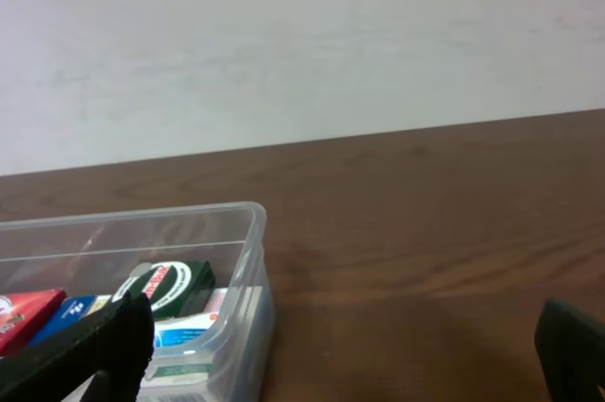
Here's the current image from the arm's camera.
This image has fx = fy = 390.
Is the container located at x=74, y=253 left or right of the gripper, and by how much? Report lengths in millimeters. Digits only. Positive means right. -222
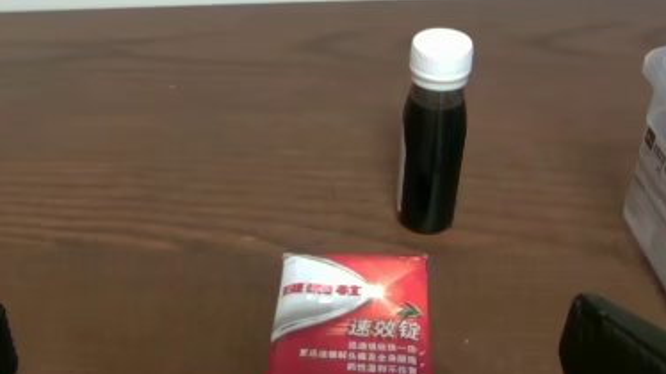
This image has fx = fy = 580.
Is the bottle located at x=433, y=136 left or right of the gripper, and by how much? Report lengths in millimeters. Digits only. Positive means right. 83
